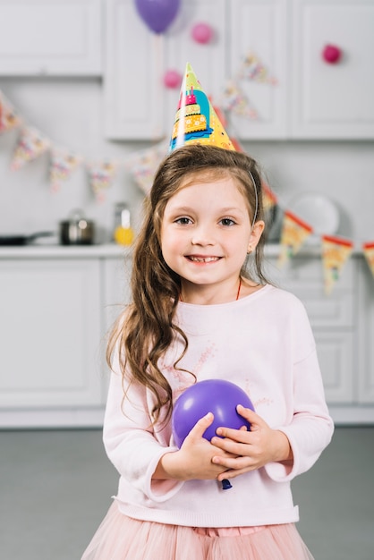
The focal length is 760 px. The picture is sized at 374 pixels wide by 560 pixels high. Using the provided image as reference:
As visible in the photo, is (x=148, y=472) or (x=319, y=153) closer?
(x=148, y=472)

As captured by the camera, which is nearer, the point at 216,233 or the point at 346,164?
the point at 216,233

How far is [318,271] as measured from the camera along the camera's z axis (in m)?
3.67

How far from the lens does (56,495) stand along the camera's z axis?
279 centimetres

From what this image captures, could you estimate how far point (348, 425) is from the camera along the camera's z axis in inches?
150

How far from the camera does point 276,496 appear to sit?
120 cm

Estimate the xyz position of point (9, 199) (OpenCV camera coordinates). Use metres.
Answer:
(-0.99, -0.45, 4.25)

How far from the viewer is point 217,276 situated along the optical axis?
116cm

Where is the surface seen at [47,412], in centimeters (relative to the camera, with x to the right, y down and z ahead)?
(-69, 66, 375)

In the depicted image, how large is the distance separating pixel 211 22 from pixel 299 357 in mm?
3039

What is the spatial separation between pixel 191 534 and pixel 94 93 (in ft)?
11.3

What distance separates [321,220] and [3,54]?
1.91 metres

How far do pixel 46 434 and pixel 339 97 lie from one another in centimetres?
225

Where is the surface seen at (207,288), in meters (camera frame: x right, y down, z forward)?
(0.03, 0.01, 1.24)

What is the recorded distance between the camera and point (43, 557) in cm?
228

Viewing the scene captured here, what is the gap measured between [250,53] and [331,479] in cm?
214

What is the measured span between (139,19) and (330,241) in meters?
1.49

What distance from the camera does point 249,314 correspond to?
4.00 feet

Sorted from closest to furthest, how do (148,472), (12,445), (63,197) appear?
(148,472) < (12,445) < (63,197)

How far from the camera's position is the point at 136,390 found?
1198 mm

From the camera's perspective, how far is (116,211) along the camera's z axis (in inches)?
164

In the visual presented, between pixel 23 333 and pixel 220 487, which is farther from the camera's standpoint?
pixel 23 333

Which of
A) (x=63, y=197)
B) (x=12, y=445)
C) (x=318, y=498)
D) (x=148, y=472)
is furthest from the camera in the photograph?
(x=63, y=197)
